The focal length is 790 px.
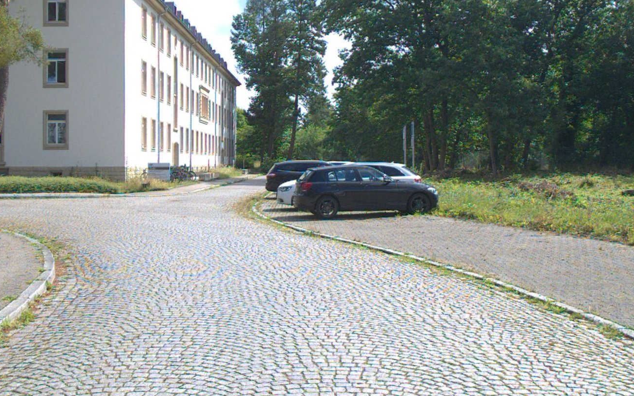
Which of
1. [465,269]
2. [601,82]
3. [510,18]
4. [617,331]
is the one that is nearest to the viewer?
[617,331]

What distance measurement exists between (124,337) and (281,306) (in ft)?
6.50

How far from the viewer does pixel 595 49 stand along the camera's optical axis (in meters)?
67.6

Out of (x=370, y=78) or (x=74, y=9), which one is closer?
(x=74, y=9)

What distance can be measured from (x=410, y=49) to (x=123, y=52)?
2971 cm

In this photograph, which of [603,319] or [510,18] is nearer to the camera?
[603,319]

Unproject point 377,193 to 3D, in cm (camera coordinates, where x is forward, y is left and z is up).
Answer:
(2265, -173, 14)

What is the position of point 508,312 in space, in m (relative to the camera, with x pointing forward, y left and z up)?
(8.36, -1.99, -1.13)

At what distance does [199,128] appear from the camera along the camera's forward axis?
76395 millimetres

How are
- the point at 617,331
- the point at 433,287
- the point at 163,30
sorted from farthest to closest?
the point at 163,30, the point at 433,287, the point at 617,331

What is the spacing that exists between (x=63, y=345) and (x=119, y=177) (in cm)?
4112

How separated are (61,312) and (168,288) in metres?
1.61

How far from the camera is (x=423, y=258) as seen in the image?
45.1 feet

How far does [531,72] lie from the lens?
63307 millimetres

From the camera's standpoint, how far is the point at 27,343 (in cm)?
683

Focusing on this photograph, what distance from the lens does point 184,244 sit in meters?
14.8

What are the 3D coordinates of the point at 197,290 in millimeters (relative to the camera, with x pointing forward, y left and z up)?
(9476, 1437, -1056)

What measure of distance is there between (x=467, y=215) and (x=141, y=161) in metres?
33.1

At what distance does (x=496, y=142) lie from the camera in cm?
7028

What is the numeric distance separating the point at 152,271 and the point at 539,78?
61.5 meters

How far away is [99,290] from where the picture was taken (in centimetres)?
960

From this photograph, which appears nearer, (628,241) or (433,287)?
(433,287)

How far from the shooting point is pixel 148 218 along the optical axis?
20.9m
